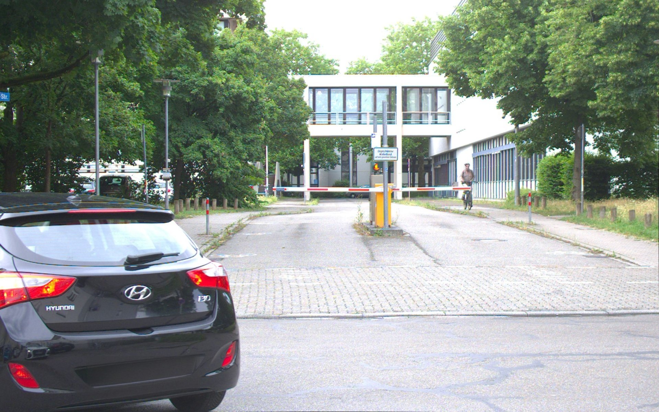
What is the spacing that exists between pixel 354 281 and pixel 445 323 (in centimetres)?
427

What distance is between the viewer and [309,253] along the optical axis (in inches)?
897

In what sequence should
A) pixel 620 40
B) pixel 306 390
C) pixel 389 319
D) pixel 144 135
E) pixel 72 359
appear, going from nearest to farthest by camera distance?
pixel 72 359 < pixel 306 390 < pixel 389 319 < pixel 620 40 < pixel 144 135

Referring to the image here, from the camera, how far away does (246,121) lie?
49.0m

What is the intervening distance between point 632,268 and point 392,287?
507 centimetres

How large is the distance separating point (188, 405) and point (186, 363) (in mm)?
358

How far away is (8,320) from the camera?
618cm

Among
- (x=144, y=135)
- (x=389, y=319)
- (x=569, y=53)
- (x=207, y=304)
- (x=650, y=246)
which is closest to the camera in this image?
(x=207, y=304)

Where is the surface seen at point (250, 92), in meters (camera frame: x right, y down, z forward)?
(-3.08, -4.35, 47.31)

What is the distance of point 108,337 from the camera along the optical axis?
6.42m

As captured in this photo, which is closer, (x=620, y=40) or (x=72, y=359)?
(x=72, y=359)

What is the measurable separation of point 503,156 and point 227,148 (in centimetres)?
3149

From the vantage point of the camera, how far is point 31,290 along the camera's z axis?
253 inches

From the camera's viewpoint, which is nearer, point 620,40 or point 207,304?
point 207,304

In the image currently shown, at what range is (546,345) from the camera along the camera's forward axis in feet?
37.4

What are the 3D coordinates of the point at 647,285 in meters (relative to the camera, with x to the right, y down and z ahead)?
(4.71, 1.22, 17.28)

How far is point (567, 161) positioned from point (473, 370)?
137ft

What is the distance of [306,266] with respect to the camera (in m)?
20.1

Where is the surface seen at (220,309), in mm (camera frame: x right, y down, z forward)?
(-635, 633, 6994)

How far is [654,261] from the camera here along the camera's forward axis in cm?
2082

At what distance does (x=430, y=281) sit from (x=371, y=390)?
354 inches

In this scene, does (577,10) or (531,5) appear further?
(531,5)

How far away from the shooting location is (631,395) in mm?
8616
